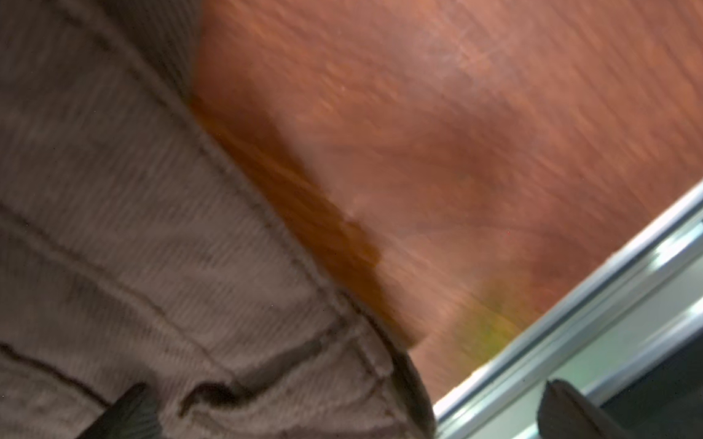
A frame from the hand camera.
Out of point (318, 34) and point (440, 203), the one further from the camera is point (440, 203).
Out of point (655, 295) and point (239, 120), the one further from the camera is point (655, 295).
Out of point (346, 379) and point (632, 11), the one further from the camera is point (346, 379).
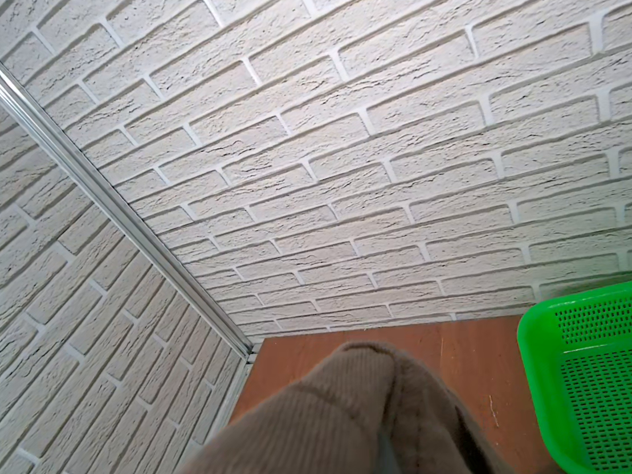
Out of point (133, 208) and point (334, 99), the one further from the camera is point (133, 208).
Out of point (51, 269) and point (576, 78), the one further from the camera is point (51, 269).
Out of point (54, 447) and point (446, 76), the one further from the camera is point (54, 447).
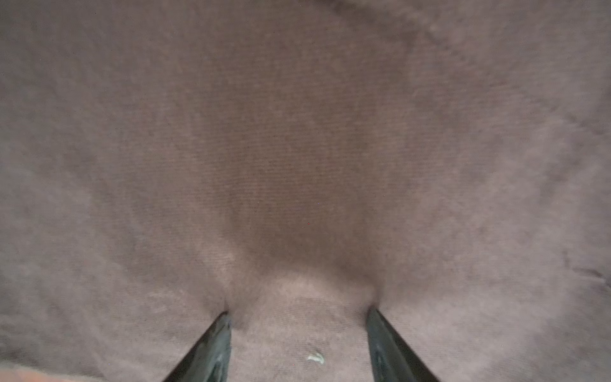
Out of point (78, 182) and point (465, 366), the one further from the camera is point (465, 366).
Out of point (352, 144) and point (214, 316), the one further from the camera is point (214, 316).
